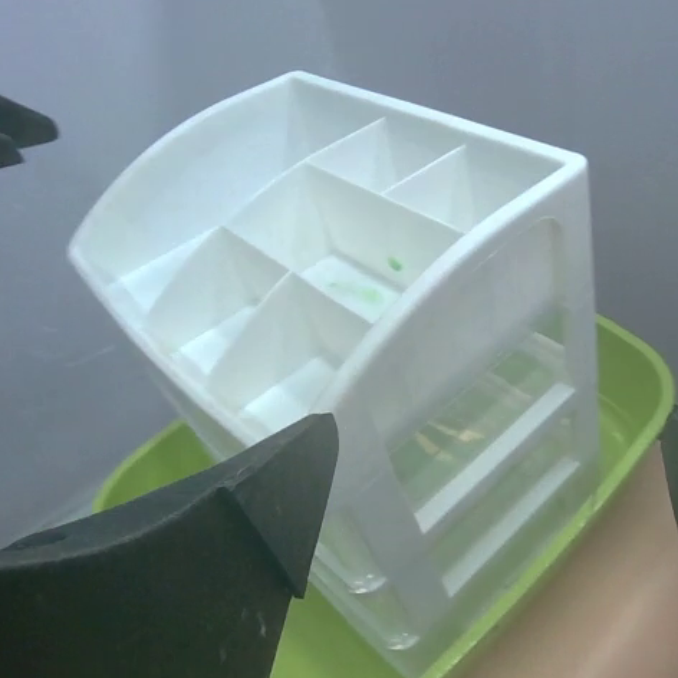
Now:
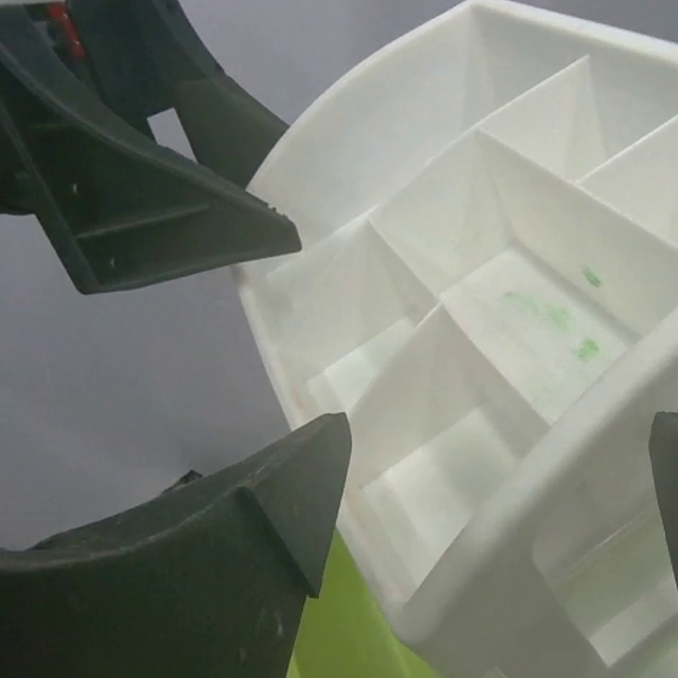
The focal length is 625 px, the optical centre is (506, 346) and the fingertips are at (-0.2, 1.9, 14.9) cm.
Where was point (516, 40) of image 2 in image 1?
[327, 105]
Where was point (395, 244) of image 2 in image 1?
[247, 240]
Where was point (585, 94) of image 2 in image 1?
[383, 143]
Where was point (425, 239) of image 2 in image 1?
[268, 241]
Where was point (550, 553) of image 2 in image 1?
[378, 418]
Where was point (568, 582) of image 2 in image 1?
[390, 452]
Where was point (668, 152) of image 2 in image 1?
[442, 178]
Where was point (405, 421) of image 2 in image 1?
[260, 370]
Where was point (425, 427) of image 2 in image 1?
[277, 373]
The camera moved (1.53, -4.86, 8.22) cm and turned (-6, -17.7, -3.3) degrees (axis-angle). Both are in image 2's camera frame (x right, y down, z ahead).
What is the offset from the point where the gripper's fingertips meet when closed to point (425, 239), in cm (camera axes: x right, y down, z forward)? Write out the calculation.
In image 1: (268, 241)
Lens distortion: small
Corrected for the turn = (268, 241) rotated by (6, 17.7, 3.3) degrees = (477, 173)
Shift in y = 173 - 239 = -66 px
Pixels from centre = 173 - 346 = -173 px
Depth = (focal length × move down - pixels from centre × move ahead) / shift = (625 × (-4.86) - (-173) × 8.22) / (-66) = (-3037.5 - (-1422.06)) / (-66) = -1615.44 / (-66) = 24.5 cm
Right of the camera = (x - centre x) × depth / focal length = (425 - 506) × 24.5 / 625 = -3.2 cm
Down from the camera = (y - centre y) × depth / focal length = (239 - 346) × 24.5 / 625 = -4.2 cm
Offset = (right, down, depth) - fingertips = (-3.2, -4.2, 24.5) - (-0.2, 1.9, 14.9) = (-3.0, -6.1, 9.6) cm
Between the fingers? no
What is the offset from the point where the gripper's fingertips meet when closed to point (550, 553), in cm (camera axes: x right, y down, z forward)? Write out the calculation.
In image 1: (378, 418)
Lens distortion: small
Corrected for the turn = (378, 418) rotated by (6, 17.7, 3.3) degrees = (571, 349)
Shift in y = 349 - 553 = -204 px
Pixels from centre = 349 - 346 = 3 px
Depth = (focal length × move down - pixels from centre × move ahead) / shift = (625 × (-4.86) - 3 × 8.22) / (-204) = (-3037.5 - 24.66) / (-204) = -3062.16 / (-204) = 15.0 cm
Right of the camera = (x - centre x) × depth / focal length = (550 - 506) × 15.0 / 625 = 1.1 cm
Down from the camera = (y - centre y) × depth / focal length = (553 - 346) × 15.0 / 625 = 5.0 cm
Offset = (right, down, depth) - fingertips = (1.1, 5.0, 15.0) - (-0.2, 1.9, 14.9) = (1.3, 3.1, 0.1) cm
Between the fingers? no
